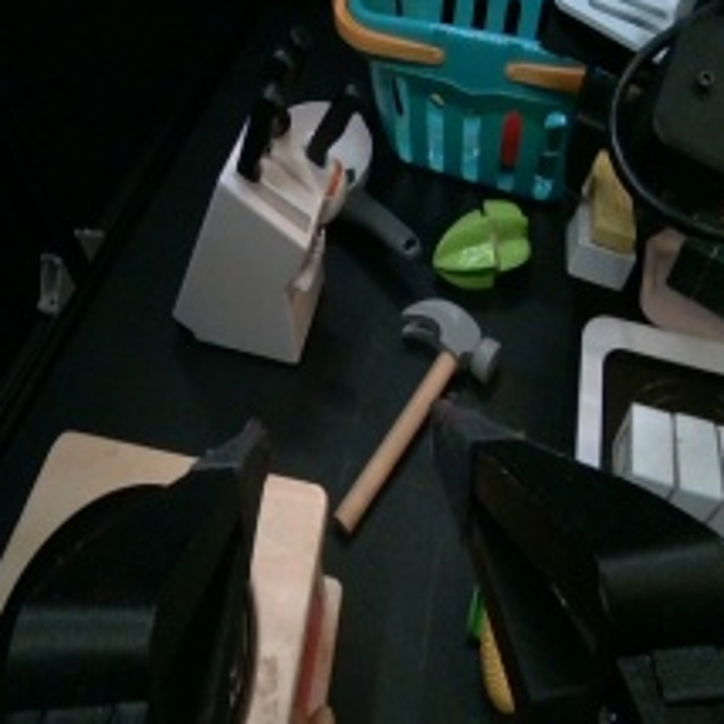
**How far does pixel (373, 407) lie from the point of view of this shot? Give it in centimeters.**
Somewhere near 44.6 cm.

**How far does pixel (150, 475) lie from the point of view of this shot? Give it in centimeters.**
Somewhere near 27.0 cm.

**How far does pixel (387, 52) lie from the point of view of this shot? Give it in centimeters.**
Somewhere near 47.4 cm.

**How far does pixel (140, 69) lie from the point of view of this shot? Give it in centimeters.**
Somewhere near 53.6 cm.

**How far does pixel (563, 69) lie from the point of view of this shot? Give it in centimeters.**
Somewhere near 43.5 cm.

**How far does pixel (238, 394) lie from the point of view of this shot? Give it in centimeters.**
Somewhere near 45.6 cm.

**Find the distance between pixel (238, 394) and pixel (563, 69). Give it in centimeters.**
That's roughly 33.8 cm.

